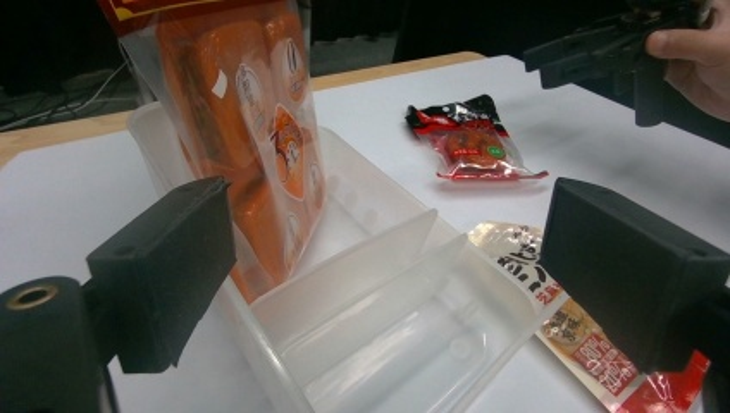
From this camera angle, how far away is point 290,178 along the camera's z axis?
21.8cm

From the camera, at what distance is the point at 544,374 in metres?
0.224

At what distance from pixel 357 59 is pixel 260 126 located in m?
2.262

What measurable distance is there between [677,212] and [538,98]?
0.805 ft

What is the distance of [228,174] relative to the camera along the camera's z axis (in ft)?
0.540

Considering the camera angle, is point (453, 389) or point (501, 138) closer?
point (453, 389)

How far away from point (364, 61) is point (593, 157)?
79.99 inches

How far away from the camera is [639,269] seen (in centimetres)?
6.7

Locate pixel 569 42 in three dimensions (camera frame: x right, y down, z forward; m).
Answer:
(0.214, -0.170, 0.385)

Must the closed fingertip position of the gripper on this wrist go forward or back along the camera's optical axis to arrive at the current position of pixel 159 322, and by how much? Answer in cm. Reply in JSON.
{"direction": "back", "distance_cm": 4.7}

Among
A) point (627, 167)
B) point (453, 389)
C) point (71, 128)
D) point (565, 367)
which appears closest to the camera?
point (453, 389)

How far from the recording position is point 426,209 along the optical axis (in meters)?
0.242

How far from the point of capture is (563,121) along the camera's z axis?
1.631 ft

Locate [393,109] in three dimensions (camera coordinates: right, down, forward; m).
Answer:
(0.038, -0.120, 0.465)

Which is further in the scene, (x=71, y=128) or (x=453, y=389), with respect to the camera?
(x=71, y=128)

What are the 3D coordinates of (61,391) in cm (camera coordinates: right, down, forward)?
(-3.5, 2.1, 4.2)

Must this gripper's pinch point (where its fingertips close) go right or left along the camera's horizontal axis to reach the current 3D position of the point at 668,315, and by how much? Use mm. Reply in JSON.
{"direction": "right", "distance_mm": 41}

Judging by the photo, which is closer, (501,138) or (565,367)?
(565,367)

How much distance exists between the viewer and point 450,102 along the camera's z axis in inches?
19.65

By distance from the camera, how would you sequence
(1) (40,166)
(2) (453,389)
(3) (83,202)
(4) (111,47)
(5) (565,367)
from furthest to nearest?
(4) (111,47), (1) (40,166), (3) (83,202), (5) (565,367), (2) (453,389)

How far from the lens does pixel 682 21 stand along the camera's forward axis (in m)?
0.319

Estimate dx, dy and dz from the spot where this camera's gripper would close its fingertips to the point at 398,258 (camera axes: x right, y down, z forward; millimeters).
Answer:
(11, 27, 120)

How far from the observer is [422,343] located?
0.228 metres

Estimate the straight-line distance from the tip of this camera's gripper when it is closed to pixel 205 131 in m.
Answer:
0.089

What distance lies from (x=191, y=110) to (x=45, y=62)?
2.072 meters

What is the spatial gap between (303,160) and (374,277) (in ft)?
0.289

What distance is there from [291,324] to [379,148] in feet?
0.782
